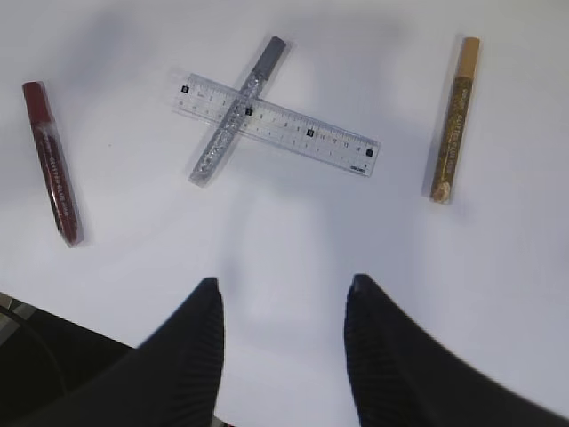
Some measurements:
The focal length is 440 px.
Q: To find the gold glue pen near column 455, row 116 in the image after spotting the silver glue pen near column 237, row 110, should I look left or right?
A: right
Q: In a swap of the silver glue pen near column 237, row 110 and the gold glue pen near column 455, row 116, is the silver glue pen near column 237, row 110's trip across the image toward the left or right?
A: right
